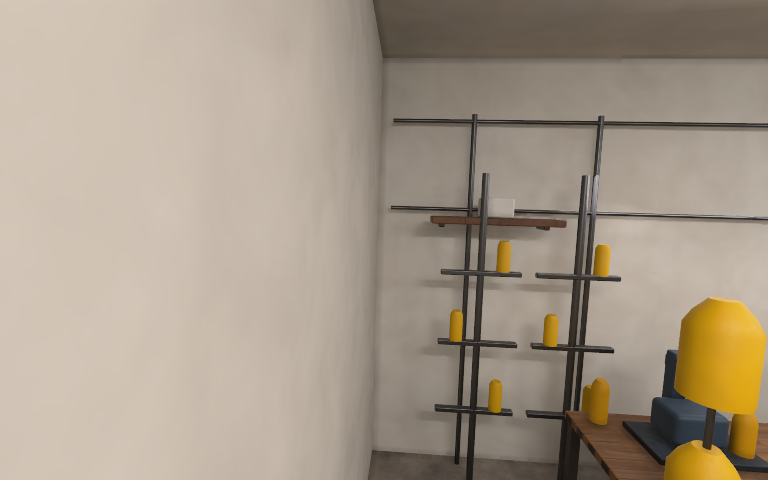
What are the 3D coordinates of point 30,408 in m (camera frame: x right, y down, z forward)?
(-0.224, 0.107, 0.227)

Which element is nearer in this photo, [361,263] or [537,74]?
[361,263]

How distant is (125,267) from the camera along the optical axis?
30.0cm

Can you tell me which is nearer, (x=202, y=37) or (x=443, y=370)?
(x=202, y=37)

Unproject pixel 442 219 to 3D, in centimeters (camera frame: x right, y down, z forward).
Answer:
(40.1, -14.0, 245.7)

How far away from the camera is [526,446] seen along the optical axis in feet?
9.655

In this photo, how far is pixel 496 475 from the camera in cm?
279.0

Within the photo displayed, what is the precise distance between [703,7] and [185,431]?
2886 millimetres

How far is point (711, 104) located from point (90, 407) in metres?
3.665

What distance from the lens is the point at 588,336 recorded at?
2.823 m

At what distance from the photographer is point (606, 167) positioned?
2.694 m

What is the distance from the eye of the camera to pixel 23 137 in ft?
0.713

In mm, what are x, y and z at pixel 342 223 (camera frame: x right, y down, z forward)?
(-149, -59, 1290)

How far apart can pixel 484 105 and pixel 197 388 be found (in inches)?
108.83

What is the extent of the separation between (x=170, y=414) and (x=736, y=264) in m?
3.697

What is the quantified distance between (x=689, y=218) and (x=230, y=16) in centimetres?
334.3

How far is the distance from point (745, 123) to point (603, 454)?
8.087 feet

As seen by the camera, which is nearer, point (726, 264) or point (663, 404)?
point (663, 404)

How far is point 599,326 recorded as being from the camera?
2810mm

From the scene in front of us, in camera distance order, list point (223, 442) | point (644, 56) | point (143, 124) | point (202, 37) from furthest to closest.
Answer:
point (644, 56) → point (223, 442) → point (202, 37) → point (143, 124)

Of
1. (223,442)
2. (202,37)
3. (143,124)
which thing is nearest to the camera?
(143,124)

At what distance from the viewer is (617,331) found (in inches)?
110.42

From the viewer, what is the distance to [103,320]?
280mm
